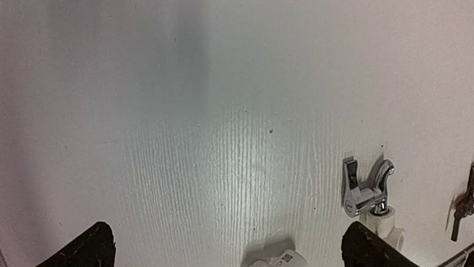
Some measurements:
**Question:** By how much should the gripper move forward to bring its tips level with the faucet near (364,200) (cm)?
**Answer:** 13.1

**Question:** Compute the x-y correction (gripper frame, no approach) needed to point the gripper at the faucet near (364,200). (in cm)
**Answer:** 15.1 to the right / 12.6 down

